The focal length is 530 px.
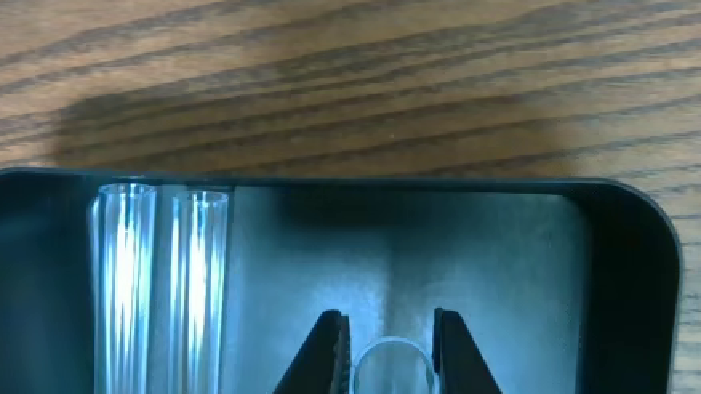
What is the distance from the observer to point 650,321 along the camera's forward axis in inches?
5.18

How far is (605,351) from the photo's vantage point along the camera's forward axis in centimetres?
15.5

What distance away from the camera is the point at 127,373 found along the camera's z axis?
0.617 feet

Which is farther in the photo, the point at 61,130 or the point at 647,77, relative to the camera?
the point at 61,130

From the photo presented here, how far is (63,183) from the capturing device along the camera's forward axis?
0.163m

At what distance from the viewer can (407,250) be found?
0.169 m

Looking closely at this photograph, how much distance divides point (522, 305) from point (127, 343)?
0.134m

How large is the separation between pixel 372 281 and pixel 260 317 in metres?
0.040

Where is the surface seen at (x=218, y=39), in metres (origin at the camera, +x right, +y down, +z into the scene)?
(-0.042, -0.050, 0.170)

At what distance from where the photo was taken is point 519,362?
0.168 metres

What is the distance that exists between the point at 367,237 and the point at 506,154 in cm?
5.2

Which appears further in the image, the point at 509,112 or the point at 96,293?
the point at 96,293

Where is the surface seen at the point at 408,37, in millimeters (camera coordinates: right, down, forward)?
(18, -50, 161)

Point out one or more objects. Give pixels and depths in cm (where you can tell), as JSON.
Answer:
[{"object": "black tray", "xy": [634, 309], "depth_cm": 14.0}, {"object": "test tube", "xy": [394, 386]}]

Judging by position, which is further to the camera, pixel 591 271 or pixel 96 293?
pixel 96 293

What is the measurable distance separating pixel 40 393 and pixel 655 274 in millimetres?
181

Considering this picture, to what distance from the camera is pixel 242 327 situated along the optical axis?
0.594ft

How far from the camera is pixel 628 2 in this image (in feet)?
0.492
